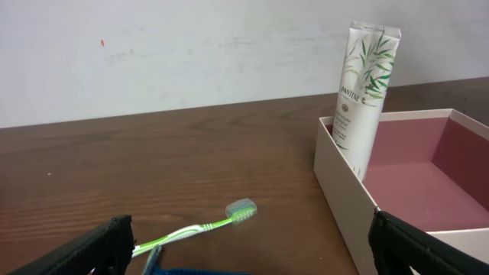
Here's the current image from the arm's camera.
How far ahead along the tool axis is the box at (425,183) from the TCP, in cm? The axial distance from the jaws to the box at (425,183) is 21.6 cm.
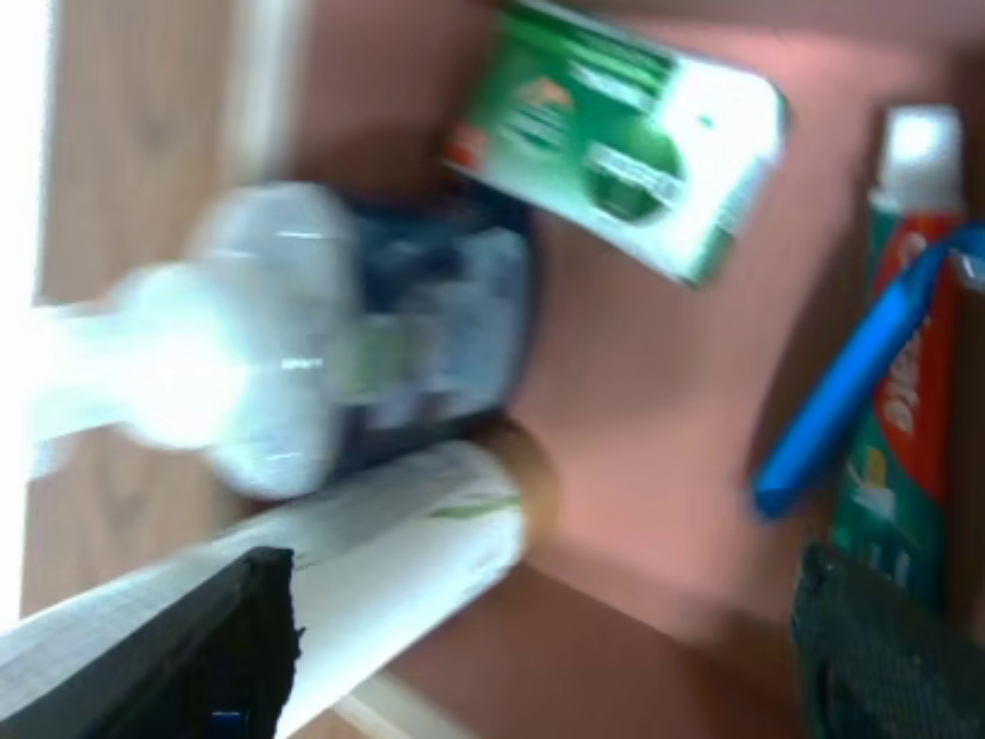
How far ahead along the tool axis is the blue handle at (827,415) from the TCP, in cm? The axial distance from the jaws to the blue handle at (827,415) is 10.2 cm.
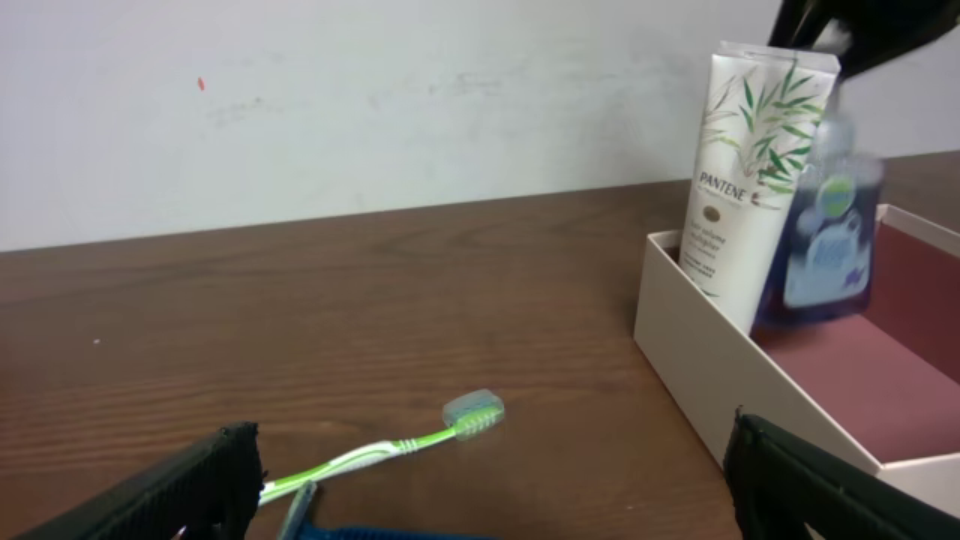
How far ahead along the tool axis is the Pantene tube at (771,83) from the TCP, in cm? The axial distance from the jaws to the Pantene tube at (771,83) is 17.7 cm.
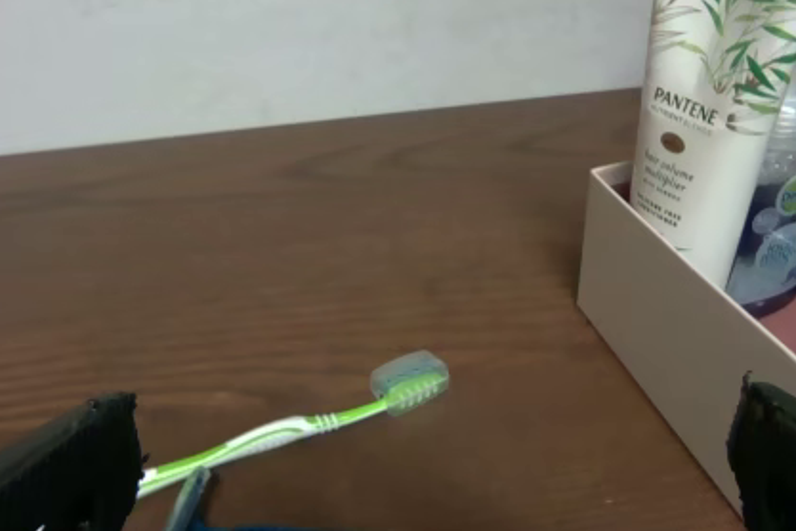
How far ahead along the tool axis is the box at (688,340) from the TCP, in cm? The axial distance from the jaws to the box at (688,340) is 14.2 cm.
